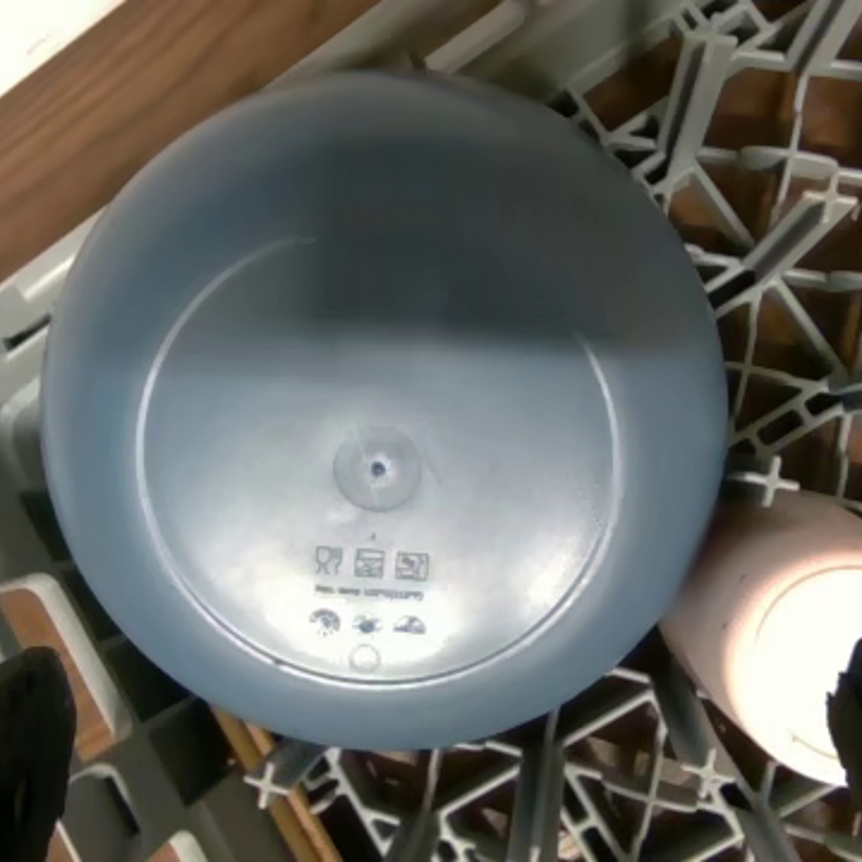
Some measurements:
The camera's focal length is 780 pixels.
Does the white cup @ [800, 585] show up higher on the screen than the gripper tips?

Yes.

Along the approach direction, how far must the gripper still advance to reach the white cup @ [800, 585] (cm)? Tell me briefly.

Roughly 7.6 centimetres.

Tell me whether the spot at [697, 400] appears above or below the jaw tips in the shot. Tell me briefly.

The spot at [697, 400] appears above the jaw tips in the shot.

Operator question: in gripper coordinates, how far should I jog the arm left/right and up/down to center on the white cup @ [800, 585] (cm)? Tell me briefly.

Move the gripper 8.3 centimetres right and 3.6 centimetres down.

